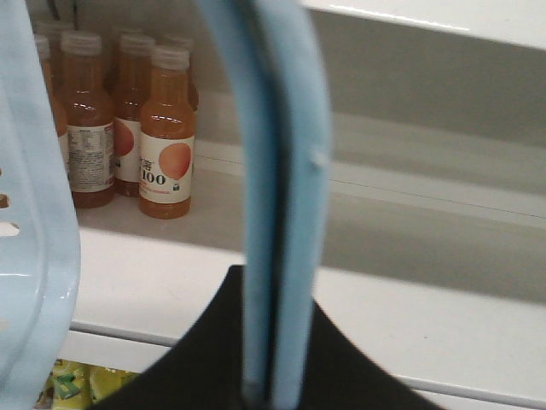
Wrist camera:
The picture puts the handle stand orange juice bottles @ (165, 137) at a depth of 50 centimetres.
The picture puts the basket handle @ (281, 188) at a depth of 7 centimetres.
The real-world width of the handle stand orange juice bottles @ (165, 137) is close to 6 centimetres.
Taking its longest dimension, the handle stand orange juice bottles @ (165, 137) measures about 21 centimetres.
